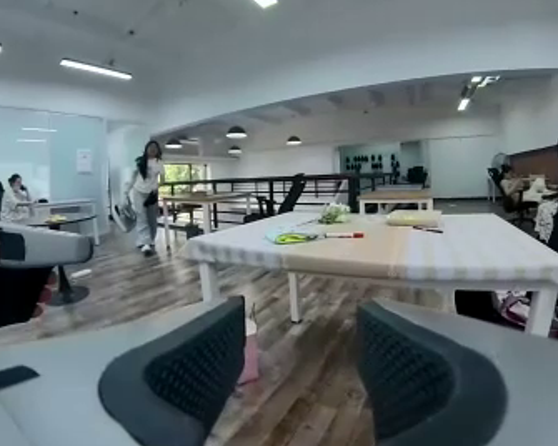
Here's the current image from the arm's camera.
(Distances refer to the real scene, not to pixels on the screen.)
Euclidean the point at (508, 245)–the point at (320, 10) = 4.0 m.
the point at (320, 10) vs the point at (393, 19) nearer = The point at (393, 19).
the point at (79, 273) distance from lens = 2.7 m.
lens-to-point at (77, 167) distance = 4.1 m.
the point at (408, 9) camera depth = 2.3 m.
